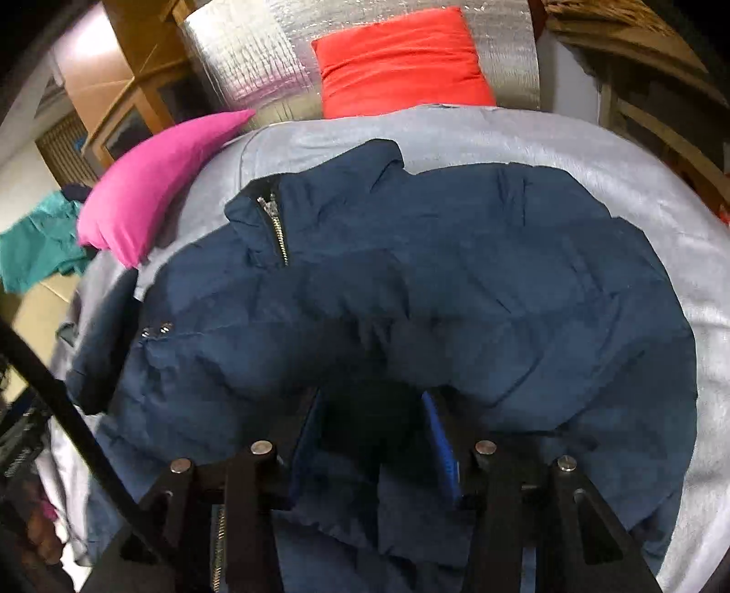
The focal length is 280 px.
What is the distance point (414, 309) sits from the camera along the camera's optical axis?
13.7 cm

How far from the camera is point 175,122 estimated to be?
54.0 centimetres

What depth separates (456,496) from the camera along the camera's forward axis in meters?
0.060

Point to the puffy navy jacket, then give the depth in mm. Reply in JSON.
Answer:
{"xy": [457, 273], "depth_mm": 143}

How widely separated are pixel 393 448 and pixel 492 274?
0.099 meters

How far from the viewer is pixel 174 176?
35.8 cm

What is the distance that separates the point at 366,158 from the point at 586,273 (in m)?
0.196

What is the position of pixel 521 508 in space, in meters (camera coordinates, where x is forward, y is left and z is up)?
(0.047, -0.035, -0.044)

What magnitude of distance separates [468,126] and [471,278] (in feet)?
1.036

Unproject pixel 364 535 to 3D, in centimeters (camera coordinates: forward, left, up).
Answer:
(8.9, 0.2, -8.7)

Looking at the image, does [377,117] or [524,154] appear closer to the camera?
[524,154]

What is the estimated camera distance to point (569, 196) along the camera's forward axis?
0.449 ft

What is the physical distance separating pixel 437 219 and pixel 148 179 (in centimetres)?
48.6

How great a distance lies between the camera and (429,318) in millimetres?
133

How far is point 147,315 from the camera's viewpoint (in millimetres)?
245

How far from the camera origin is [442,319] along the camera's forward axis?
0.425 feet

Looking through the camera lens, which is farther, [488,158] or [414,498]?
[488,158]

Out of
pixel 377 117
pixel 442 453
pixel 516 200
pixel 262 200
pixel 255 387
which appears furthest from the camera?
pixel 377 117
